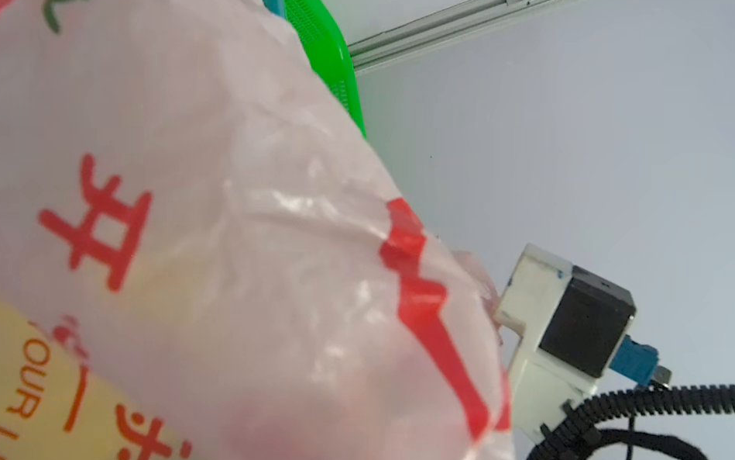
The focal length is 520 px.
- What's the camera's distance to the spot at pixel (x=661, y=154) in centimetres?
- Roughly 73.7 cm
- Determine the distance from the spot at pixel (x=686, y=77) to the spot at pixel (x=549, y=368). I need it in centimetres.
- Roughly 67.8 cm
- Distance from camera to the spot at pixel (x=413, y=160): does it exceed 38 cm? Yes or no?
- Yes
